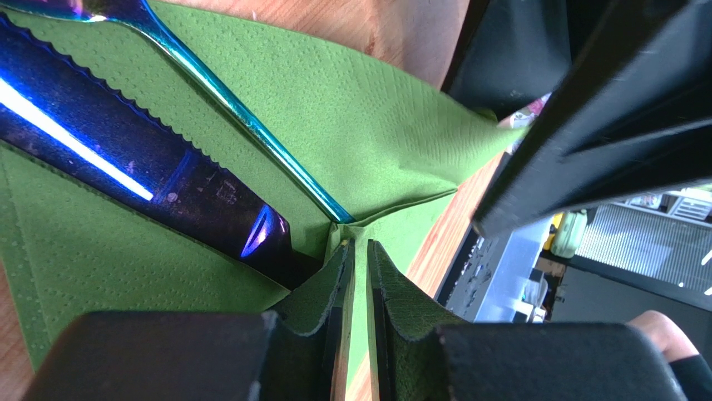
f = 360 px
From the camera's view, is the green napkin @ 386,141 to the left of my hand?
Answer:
No
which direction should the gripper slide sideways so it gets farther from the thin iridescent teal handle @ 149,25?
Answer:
Right
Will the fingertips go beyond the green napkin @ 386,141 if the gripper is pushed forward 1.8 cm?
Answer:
No
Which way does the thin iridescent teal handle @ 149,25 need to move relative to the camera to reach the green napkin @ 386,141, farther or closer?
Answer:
Farther
